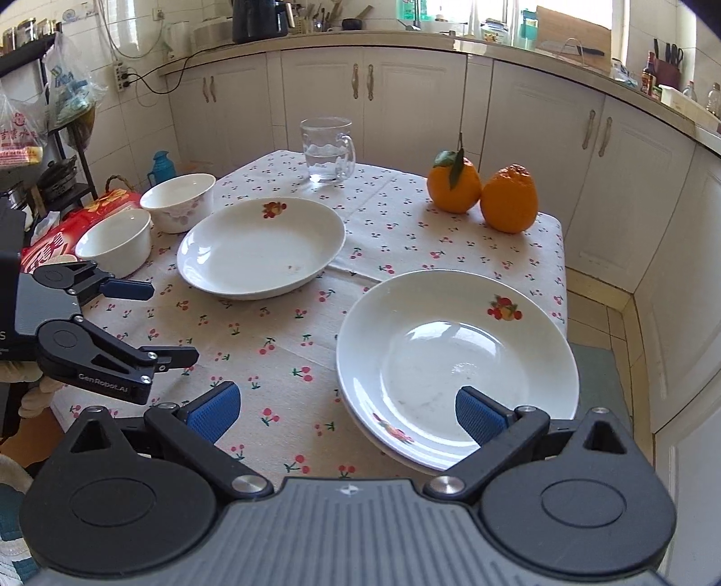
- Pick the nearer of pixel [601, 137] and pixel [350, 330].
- Pixel [350, 330]
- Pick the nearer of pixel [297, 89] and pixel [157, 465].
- Pixel [157, 465]
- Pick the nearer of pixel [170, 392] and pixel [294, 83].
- Pixel [170, 392]
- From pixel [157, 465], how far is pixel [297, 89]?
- Around 1437 mm
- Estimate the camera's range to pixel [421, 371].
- Around 252 mm
